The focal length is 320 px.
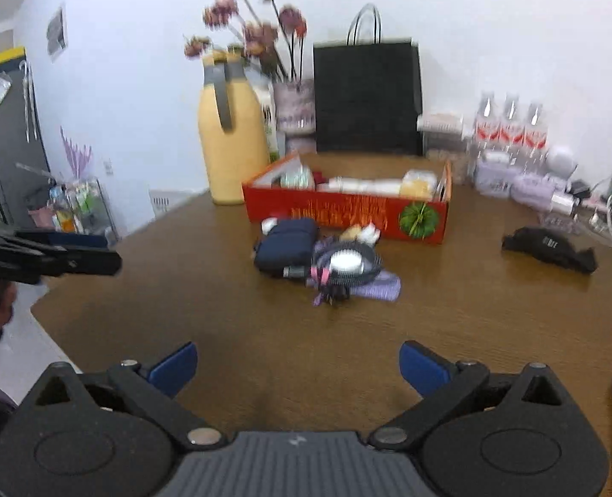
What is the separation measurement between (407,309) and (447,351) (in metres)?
0.07

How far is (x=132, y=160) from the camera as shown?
1356 millimetres

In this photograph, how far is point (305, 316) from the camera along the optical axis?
333 mm

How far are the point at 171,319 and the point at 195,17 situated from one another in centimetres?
104.4

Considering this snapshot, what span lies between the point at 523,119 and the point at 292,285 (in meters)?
0.65

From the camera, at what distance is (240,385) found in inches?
10.16

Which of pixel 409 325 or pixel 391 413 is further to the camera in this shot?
pixel 409 325

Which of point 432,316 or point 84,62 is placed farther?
point 84,62

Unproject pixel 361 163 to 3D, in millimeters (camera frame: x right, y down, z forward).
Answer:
(114, -177, 640)

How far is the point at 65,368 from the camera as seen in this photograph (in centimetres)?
6.7

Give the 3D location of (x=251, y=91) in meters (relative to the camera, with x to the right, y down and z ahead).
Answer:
(-0.107, -0.316, 0.578)

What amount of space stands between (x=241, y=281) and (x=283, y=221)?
0.377ft

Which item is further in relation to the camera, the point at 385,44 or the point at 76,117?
the point at 76,117

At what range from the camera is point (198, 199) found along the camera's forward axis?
0.69 metres

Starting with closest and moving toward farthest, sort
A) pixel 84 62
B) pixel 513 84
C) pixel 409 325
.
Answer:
pixel 409 325 → pixel 513 84 → pixel 84 62

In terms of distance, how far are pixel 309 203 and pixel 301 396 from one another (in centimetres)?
30.3

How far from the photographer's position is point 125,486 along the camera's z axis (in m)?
0.03

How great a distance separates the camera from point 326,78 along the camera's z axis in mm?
679

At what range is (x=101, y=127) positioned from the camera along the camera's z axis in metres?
1.36

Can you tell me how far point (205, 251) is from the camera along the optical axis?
479 mm

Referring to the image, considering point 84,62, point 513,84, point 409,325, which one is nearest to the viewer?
point 409,325

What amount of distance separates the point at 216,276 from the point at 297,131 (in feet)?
1.65

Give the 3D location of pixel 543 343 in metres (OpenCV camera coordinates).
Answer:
(0.246, 0.094, 0.251)
